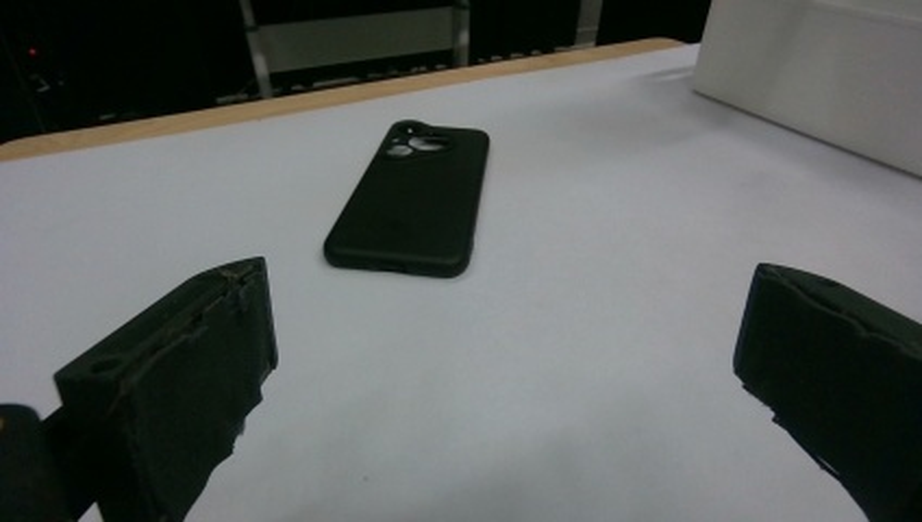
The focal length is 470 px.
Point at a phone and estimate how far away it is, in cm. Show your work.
Pixel: (409, 199)
Edge pixels: (354, 190), (477, 208)
Apparent size = sqrt((477 - 354)^2 + (208 - 190)^2) = 124 px
Physical size: about 7.6 cm
Distance = focal length * physical size / apparent size = 470 * 7.6 / 124 = 28.8 cm
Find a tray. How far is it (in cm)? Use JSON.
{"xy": [816, 88], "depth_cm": 36.7}
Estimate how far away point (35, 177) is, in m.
0.310
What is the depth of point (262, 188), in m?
0.308
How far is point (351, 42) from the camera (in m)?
1.663
